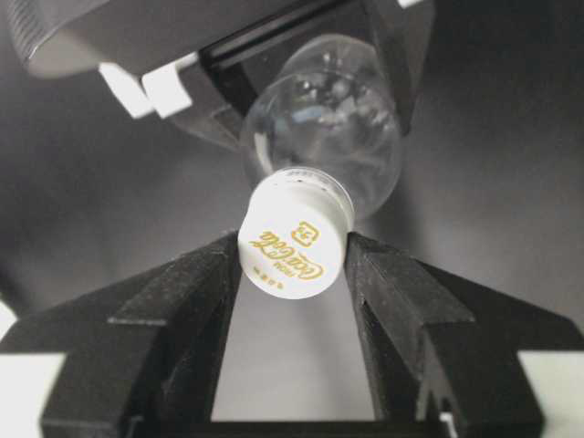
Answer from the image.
**Question:** Given the white bottle cap at (294, 239) and point (503, 286), return the one closer to the camera. Reply in plain English.
**Answer:** In the depth comparison of the white bottle cap at (294, 239) and point (503, 286), the closer one is the white bottle cap at (294, 239).

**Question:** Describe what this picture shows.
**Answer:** A close-up view shows dark gripper fingers pinching a round white cap with gold lettering, with a clear, rounded, glassy object behind it and a plain grey surface in the background.

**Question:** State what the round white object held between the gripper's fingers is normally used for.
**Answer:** Sealing a drink bottle.

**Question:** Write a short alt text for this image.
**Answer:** A gripper holds a white bottle cap with gold printing above a dark, plain surface.

**Question:** Point (146, 71) — depth? Reply in plain English.
**Answer:** In camera coordinates, point (146, 71) has a depth of 15.7 centimetres.

